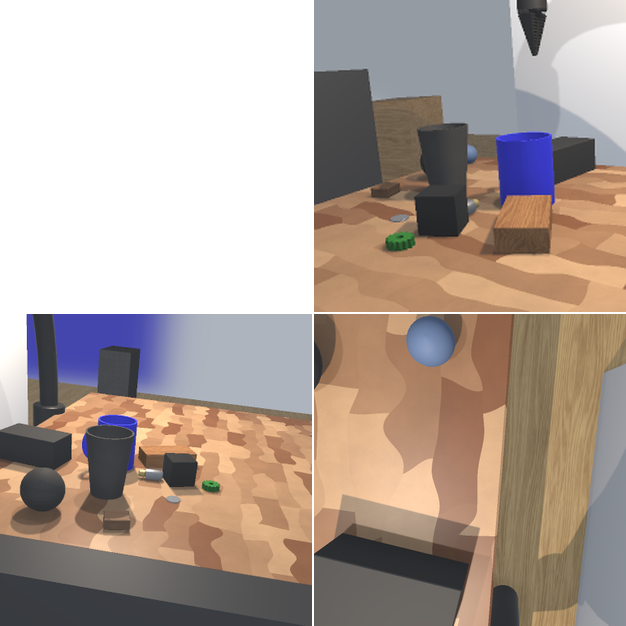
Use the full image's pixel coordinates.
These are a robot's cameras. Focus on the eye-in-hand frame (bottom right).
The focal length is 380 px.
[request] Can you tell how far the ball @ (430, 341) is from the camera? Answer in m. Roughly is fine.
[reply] The ball @ (430, 341) appears at a camera distance of 0.30 meters.
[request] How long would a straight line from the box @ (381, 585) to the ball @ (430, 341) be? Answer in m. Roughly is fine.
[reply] The segment joining the box @ (381, 585) and the ball @ (430, 341) has a length of 0.20 meters.
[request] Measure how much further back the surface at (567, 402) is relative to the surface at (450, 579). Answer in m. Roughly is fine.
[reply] From the viewpoint, the surface at (567, 402) is farther than the surface at (450, 579) by approximately 0.69 meters.
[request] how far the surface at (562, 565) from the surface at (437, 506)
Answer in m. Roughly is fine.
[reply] distance from the surface at (562, 565) to the surface at (437, 506) is roughly 0.82 meters
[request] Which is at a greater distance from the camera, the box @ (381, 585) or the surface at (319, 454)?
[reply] Of the box @ (381, 585) and the surface at (319, 454), the one with the larger depth is the surface at (319, 454).
